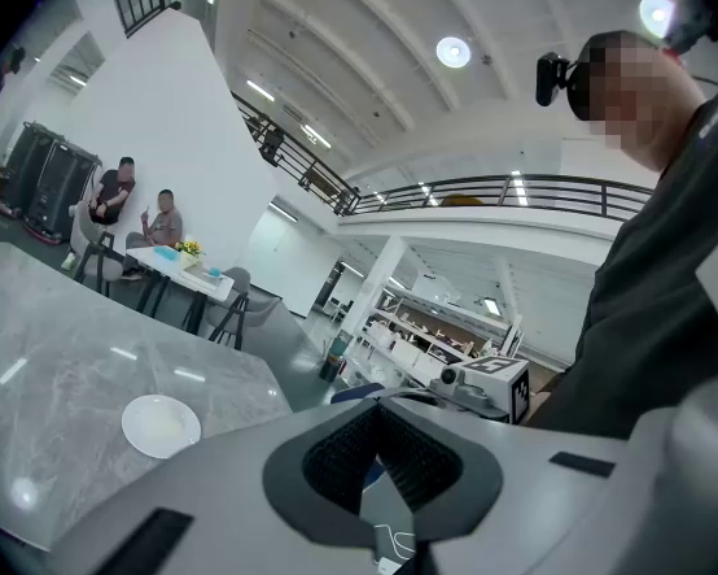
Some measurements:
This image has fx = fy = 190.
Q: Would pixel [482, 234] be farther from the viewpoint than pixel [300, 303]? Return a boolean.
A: false
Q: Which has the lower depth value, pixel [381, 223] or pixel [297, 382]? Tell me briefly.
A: Pixel [297, 382] is closer to the camera.
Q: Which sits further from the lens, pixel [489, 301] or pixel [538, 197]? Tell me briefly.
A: It's pixel [489, 301].
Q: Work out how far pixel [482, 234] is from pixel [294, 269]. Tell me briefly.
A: That's roughly 485 centimeters.
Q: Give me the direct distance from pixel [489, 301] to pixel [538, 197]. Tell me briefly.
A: Somewhere around 182 centimeters.
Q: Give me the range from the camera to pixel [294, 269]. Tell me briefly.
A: About 557 centimeters.
